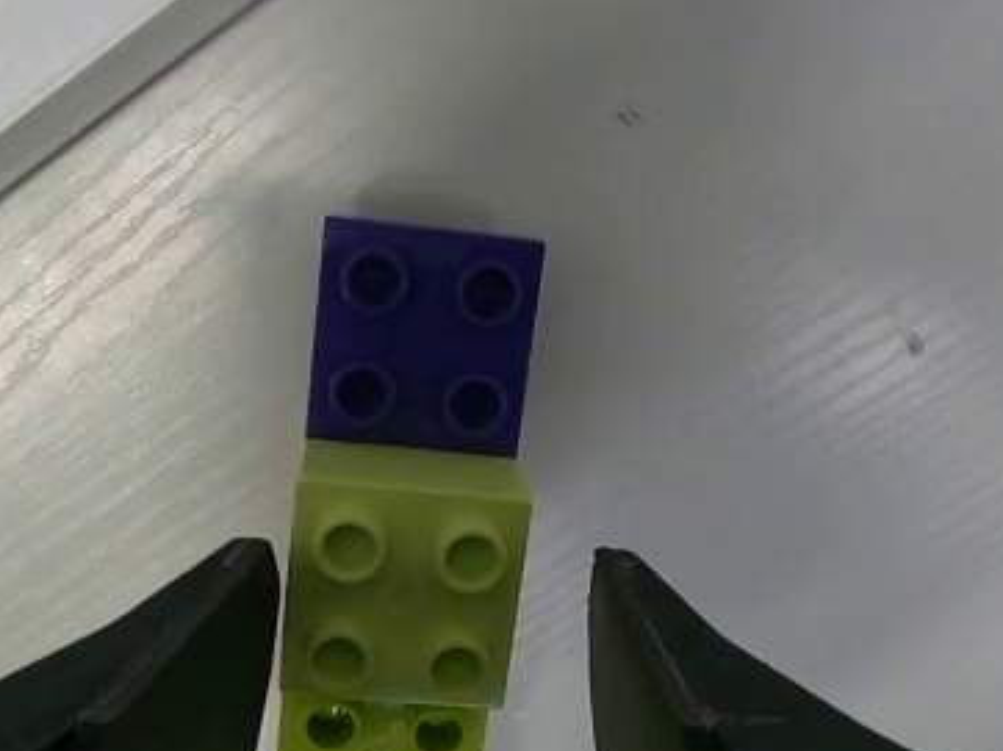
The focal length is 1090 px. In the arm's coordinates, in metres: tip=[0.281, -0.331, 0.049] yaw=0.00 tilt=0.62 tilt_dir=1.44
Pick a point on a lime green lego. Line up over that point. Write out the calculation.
Lime green lego: pixel (411, 536)
Going straight down, the gripper lands at: (418, 569)
Error right in the image ≈ -0.001 m
Error up in the image ≈ 0.007 m
Image right, in the arm's axes = (cos(yaw), sin(yaw)) = (cos(0.00), sin(0.00)) = (1.000, 0.000)
Image up, in the arm's axes = (-sin(yaw), cos(yaw)) = (0.000, 1.000)
Move = error right × image right + error up × image up = -0.001 × (1.000, 0.000) + 0.007 × (0.000, 1.000) = (-0.001, 0.007) m
Goal = tip + move = (0.281, -0.331) + (-0.001, 0.007) = (0.280, -0.324) m
Length of the move = √((-0.001)² + 0.007²) = 0.007 m
Lined up to begin with (within 0.02 m)? 0.007 < 0.02, so yes
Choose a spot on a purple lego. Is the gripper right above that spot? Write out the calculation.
Purple lego: pixel (428, 311)
Going straight down, the gripper lands at: (418, 569)
Error right in the image ≈ 0.002 m
Error up in the image ≈ 0.034 m
Image right, in the arm's axes = (cos(yaw), sin(yaw)) = (cos(0.00), sin(0.00)) = (1.000, 0.000)
Image up, in the arm's axes = (-sin(yaw), cos(yaw)) = (0.000, 1.000)
Move = error right × image right + error up × image up = 0.002 × (1.000, 0.000) + 0.034 × (0.000, 1.000) = (0.002, 0.034) m
Goal = tip + move = (0.281, -0.331) + (0.002, 0.034) = (0.283, -0.297) m
Length of the move = √(0.002² + 0.034²) = 0.034 m
Lined up (within 0.02 m)? 0.034 ≥ 0.02, so no
